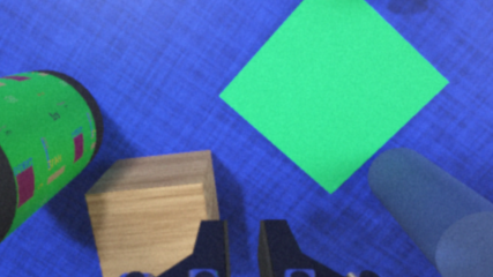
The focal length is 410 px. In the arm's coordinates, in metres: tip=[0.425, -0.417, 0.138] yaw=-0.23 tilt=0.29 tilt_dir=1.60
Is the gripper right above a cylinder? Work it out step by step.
Cylinder: pixel (449, 222)
Where the gripper would land: (240, 125)
Offset right in the image ≈ 0.081 m
Offset up in the image ≈ -0.017 m
Image right, in the arm's axes = (cos(yaw), sin(yaw)) = (cos(-0.23), sin(-0.23)) = (0.974, -0.228)
Image up, in the arm's axes = (-sin(yaw), cos(yaw)) = (0.228, 0.974)
Move = offset right · image right + offset up · image up = 0.081 · (0.974, -0.228) + (-0.017) · (0.228, 0.974) = (0.075, -0.035) m
New position = tip + move = (0.425, -0.417) + (0.075, -0.035) = (0.500, -0.452) m
Distance to move = √(0.075² + (-0.035)²) = 0.083 m
Lined up (within 0.02 m)? 0.083 ≥ 0.02, so no
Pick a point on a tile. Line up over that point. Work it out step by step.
Tile: pixel (333, 83)
Where the gripper would land: (240, 125)
Offset right in the image ≈ 0.052 m
Offset up in the image ≈ 0.025 m
Image right, in the arm's axes = (cos(yaw), sin(yaw)) = (cos(-0.23), sin(-0.23)) = (0.974, -0.228)
Image up, in the arm's axes = (-sin(yaw), cos(yaw)) = (0.228, 0.974)
Move = offset right · image right + offset up · image up = 0.052 · (0.974, -0.228) + 0.025 · (0.228, 0.974) = (0.056, 0.012) m
New position = tip + move = (0.425, -0.417) + (0.056, 0.012) = (0.481, -0.405) m
Distance to move = √(0.056² + 0.012²) = 0.057 m
Lined up before moving (within 0.02 m)? 0.057 ≥ 0.02, so no
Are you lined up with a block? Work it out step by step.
Block: pixel (150, 211)
Where the gripper would land: (240, 125)
Offset right in the image ≈ -0.044 m
Offset up in the image ≈ -0.031 m
Image right, in the arm's axes = (cos(yaw), sin(yaw)) = (cos(-0.23), sin(-0.23)) = (0.974, -0.228)
Image up, in the arm's axes = (-sin(yaw), cos(yaw)) = (0.228, 0.974)
Move = offset right · image right + offset up · image up = -0.044 · (0.974, -0.228) + (-0.031) · (0.228, 0.974) = (-0.050, -0.020) m
New position = tip + move = (0.425, -0.417) + (-0.050, -0.020) = (0.375, -0.437) m
Distance to move = √((-0.050)² + (-0.020)²) = 0.054 m
Lined up (within 0.02 m)? 0.054 ≥ 0.02, so no
